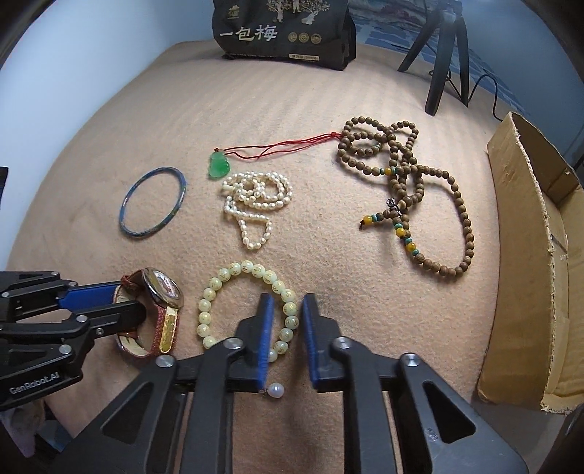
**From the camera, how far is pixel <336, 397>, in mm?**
Somewhere near 98 mm.

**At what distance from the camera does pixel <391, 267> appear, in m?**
It's roughly 0.125 m from the lens.

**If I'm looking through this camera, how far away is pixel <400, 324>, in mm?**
Pixel <400, 324> sits about 111 mm away.

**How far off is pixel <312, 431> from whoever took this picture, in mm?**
The camera is 91 mm from pixel <312, 431>.

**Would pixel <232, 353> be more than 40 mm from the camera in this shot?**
yes

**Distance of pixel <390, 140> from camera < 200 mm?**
yes

